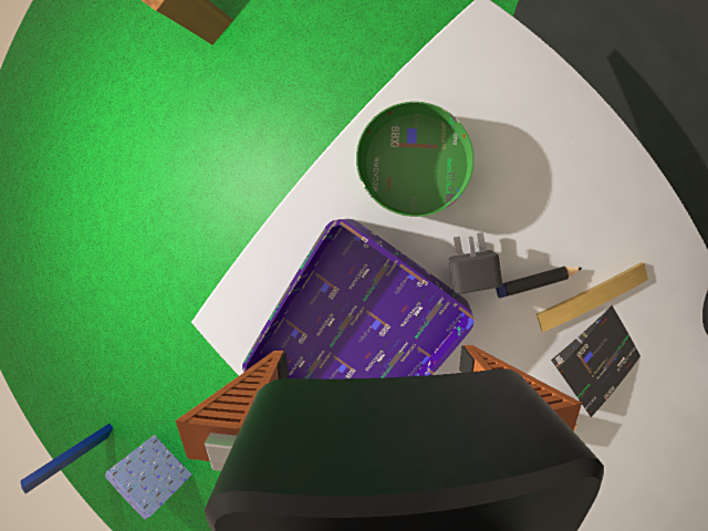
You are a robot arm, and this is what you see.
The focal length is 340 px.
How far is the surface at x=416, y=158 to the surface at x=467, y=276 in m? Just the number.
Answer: 0.12
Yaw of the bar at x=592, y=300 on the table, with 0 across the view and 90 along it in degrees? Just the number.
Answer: 25
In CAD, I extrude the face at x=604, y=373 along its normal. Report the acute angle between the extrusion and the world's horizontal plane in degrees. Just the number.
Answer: 74
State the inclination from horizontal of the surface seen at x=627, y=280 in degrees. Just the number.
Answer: 1
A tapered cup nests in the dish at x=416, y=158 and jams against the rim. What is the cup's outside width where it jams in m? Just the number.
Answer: 0.10
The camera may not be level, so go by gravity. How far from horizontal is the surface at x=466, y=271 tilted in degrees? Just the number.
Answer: 0
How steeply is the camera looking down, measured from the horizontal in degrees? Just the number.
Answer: 74
